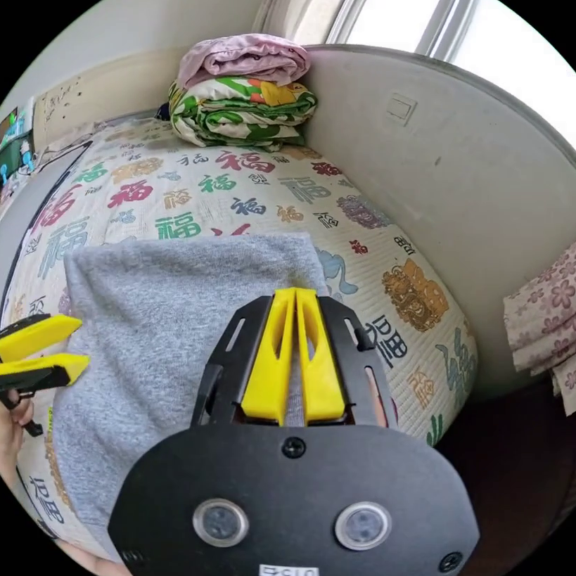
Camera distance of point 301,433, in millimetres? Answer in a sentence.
The camera sees point 301,433 at a depth of 46 mm.
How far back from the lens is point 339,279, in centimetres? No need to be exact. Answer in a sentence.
Point 339,279 sits 45 cm from the camera.
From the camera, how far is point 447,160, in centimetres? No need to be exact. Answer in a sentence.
In this image, the depth of point 447,160 is roughly 44 cm.
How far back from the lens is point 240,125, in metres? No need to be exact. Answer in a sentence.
The range from the camera to point 240,125 is 0.75 m.
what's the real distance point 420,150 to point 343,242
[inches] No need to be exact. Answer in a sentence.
The 3D distance between point 420,150 and point 343,242 comes to 18 in.
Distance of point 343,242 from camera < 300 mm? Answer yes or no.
No.
